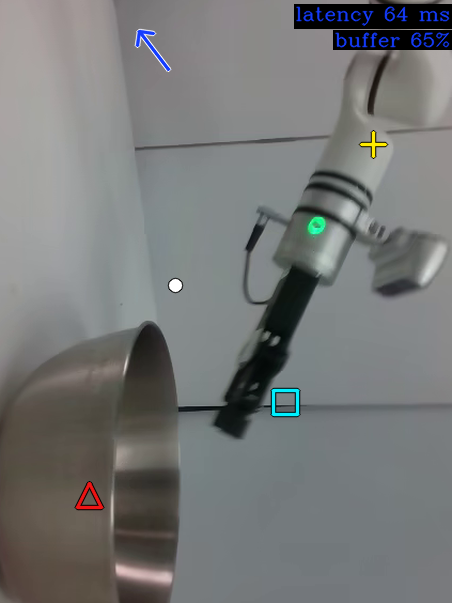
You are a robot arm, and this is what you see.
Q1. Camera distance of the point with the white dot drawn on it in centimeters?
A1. 93

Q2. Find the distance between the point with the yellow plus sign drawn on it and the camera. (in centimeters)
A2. 53

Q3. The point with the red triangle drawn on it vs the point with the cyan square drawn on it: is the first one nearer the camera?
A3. Yes

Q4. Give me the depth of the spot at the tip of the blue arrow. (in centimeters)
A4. 79

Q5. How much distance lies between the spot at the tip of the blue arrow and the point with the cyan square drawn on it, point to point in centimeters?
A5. 56

